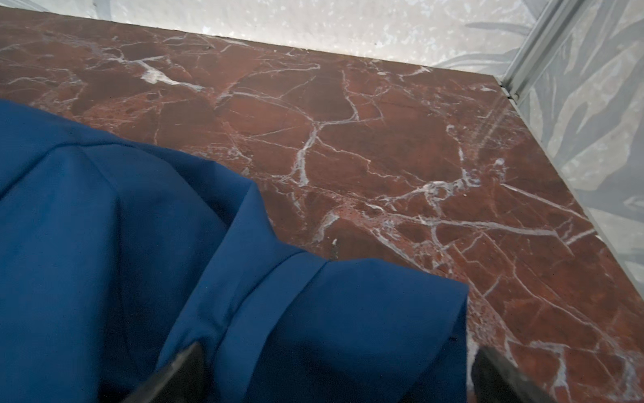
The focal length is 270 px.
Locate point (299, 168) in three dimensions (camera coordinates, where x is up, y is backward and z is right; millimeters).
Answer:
(27, -245, -19)

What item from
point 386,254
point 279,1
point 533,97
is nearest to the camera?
point 386,254

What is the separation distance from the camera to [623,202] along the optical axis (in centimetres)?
28.4

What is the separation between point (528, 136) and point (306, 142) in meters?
0.265

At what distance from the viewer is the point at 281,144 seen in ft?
0.857

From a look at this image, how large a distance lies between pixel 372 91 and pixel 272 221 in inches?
8.23

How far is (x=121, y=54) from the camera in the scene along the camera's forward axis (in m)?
0.315

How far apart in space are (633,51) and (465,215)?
27.4 centimetres

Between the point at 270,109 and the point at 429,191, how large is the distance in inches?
6.95

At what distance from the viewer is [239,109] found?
283 millimetres

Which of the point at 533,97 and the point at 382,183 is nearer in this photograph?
the point at 382,183

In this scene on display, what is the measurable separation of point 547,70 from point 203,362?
1.719 ft

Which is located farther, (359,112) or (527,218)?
(359,112)

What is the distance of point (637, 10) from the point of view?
283mm

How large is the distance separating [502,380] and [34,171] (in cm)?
17.4

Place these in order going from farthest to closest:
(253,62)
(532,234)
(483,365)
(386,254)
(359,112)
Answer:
1. (253,62)
2. (359,112)
3. (532,234)
4. (386,254)
5. (483,365)

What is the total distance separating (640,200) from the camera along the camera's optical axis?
0.269 metres

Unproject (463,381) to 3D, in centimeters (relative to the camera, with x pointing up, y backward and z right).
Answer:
(-7.1, -11.3, 6.0)

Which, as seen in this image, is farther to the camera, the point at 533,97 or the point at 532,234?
the point at 533,97

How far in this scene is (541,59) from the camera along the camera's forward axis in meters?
0.383

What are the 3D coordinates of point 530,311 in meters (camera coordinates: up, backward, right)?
(-0.074, -0.190, 0.150)

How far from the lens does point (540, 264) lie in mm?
214

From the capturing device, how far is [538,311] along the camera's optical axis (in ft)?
0.625
